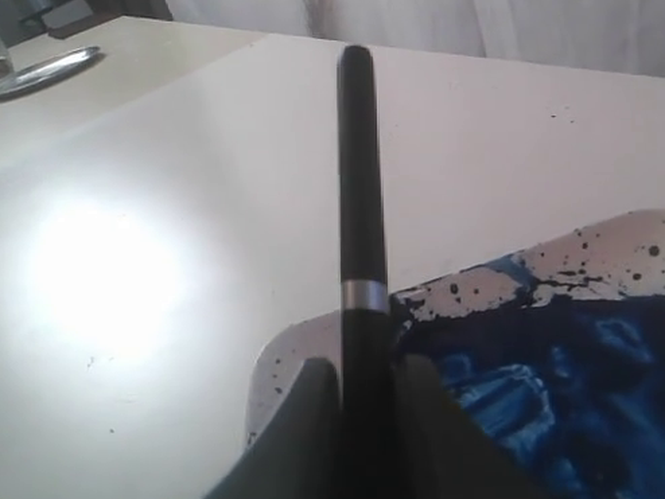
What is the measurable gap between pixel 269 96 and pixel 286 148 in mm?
195

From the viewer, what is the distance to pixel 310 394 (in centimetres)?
10.2

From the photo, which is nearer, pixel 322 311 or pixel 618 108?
pixel 322 311

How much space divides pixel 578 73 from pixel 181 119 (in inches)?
19.75

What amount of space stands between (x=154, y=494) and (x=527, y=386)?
0.591 ft

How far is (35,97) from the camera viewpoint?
1338mm

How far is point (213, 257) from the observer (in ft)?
1.653

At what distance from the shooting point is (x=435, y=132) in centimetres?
56.0

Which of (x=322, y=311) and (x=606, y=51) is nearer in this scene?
(x=322, y=311)

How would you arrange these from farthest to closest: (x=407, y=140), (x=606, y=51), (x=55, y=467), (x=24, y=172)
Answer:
(x=24, y=172)
(x=606, y=51)
(x=407, y=140)
(x=55, y=467)

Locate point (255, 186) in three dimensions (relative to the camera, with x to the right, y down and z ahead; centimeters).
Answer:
(-6.9, -5.6, 59.1)

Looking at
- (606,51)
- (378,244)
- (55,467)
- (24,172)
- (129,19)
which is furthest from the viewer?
(129,19)

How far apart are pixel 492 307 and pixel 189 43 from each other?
111.3 centimetres

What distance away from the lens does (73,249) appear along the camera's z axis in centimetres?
60.9

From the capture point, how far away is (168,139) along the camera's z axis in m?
0.802

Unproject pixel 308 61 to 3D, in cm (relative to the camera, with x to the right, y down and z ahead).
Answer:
(-3.2, -25.5, 89.3)

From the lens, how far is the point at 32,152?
963mm

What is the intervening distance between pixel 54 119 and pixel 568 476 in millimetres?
1063

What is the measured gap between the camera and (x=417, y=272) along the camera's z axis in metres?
0.397

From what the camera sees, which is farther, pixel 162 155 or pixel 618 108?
pixel 162 155

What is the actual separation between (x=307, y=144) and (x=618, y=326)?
39.5cm

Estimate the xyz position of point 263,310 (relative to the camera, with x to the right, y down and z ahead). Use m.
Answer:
(-0.043, 0.038, 0.419)

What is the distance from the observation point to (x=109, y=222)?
63.7 cm
